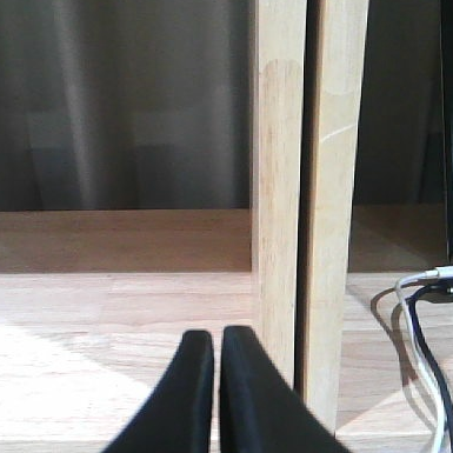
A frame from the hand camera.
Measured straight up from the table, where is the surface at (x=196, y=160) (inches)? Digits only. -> 0.8
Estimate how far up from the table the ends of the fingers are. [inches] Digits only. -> 6.4
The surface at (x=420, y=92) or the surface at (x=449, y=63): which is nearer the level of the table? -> surface at (x=420, y=92)
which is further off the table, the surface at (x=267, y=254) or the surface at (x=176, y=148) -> surface at (x=267, y=254)
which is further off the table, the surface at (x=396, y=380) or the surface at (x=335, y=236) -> surface at (x=335, y=236)
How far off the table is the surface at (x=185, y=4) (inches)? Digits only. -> 7.3
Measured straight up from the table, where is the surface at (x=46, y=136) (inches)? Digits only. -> 2.0
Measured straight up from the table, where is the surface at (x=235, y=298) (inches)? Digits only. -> 0.0
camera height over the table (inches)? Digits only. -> 9.5
